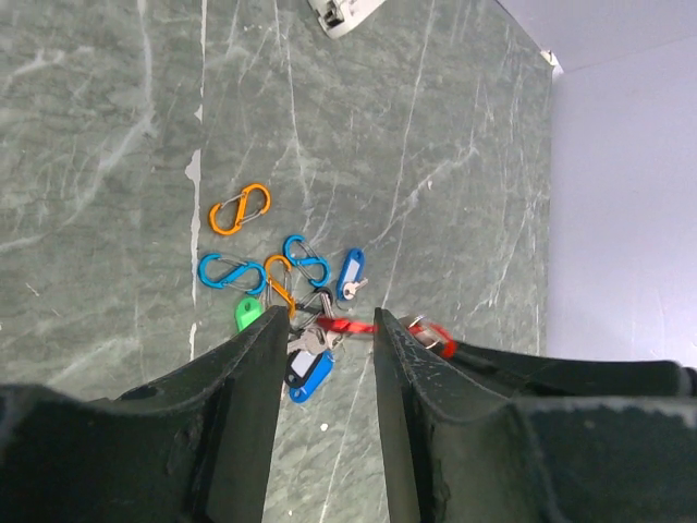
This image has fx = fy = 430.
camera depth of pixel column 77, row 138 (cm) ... 23.0
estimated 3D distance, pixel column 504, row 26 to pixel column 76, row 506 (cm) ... 68.6
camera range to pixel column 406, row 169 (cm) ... 43.1
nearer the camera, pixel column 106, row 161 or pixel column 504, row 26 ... pixel column 106, row 161
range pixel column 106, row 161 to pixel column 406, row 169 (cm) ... 27.6
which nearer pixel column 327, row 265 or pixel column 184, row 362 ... pixel column 184, row 362
